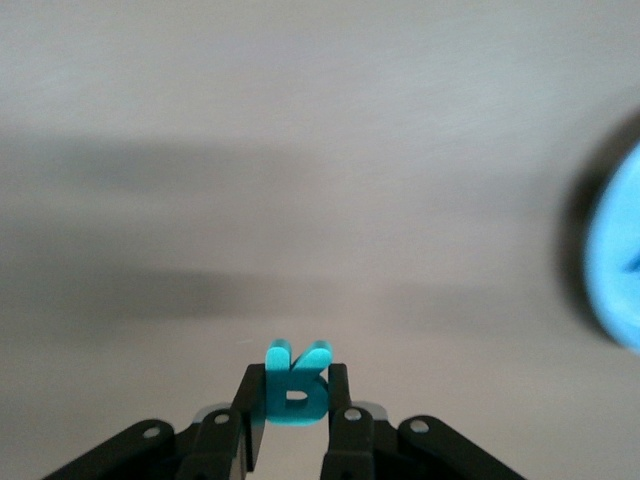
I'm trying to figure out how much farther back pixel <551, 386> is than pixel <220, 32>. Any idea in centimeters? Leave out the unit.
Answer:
7.9
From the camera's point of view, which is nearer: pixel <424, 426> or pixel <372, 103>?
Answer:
pixel <424, 426>
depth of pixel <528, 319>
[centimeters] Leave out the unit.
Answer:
28.8
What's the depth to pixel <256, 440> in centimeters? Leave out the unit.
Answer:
13.3
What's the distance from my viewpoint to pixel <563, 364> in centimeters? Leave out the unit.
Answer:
30.0
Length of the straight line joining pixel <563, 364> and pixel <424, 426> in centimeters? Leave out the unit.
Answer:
25.5
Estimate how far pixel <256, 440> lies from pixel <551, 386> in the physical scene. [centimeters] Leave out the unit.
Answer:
27.2
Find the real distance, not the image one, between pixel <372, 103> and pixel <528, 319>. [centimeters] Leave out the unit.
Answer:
19.6
